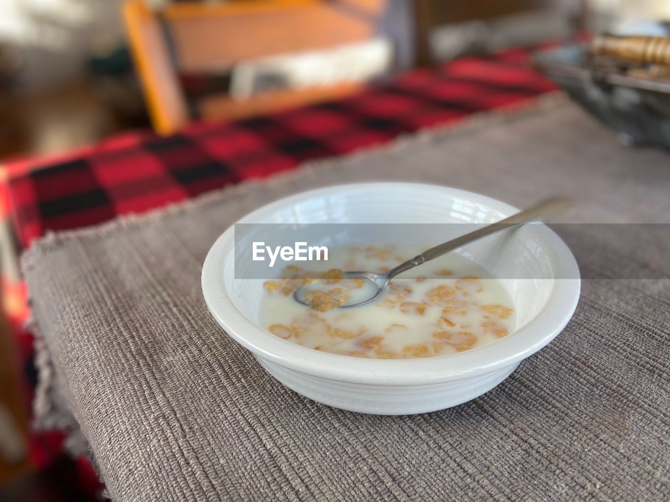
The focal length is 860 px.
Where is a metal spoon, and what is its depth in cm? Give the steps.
Position in the image: (446, 248)
Edge pixels: (303, 304), (569, 200)
Size in pixels = √((569 - 303)² + (304 - 200)²) = 286 px
True size ≈ 15.0 cm
Depth = focal length × true size / size in pixels = 860 × 15.0 / 286 = 45.1 cm
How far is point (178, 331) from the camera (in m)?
0.46
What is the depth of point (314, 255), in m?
0.49
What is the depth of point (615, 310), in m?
0.47
